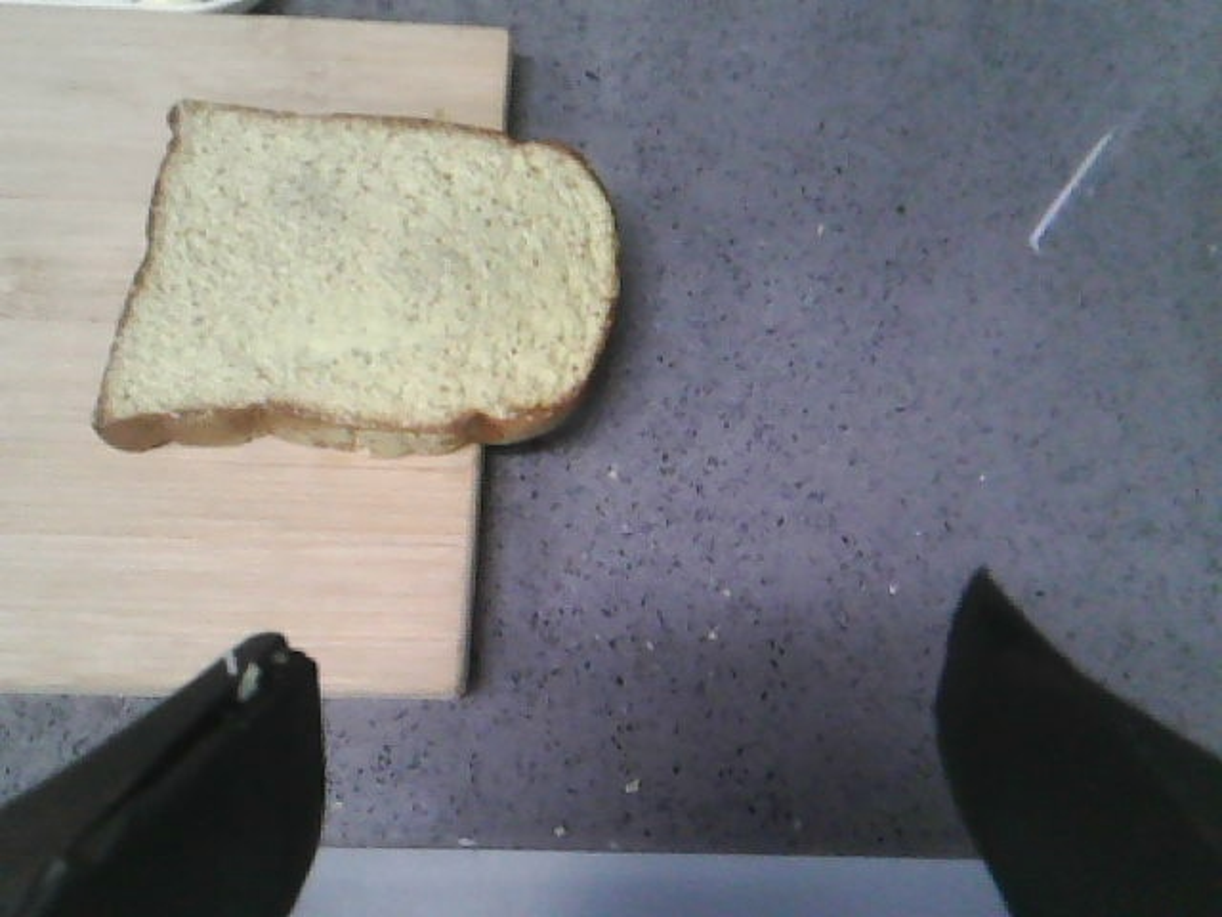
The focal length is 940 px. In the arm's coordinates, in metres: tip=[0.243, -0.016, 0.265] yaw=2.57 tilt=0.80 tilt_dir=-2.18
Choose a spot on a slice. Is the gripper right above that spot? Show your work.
Slice: pixel (379, 285)
Going straight down, the gripper lands at: (606, 799)
Offset right in the image: about -0.068 m
Offset up in the image: about 0.142 m
Image right, in the arm's axes = (cos(yaw), sin(yaw)) = (cos(2.57), sin(2.57)) = (-0.841, 0.541)
Image up, in the arm's axes = (-sin(yaw), cos(yaw)) = (-0.541, -0.841)
Move = offset right * image right + offset up * image up = -0.068 * (-0.841, 0.541) + 0.142 * (-0.541, -0.841) = (-0.020, -0.156) m
Goal = tip + move = (0.243, -0.016) + (-0.020, -0.156) = (0.223, -0.172) m
Distance to move = sqrt((-0.020)^2 + (-0.156)^2) = 0.157 m
Lined up (within 0.02 m)? 0.157 >= 0.02, so no
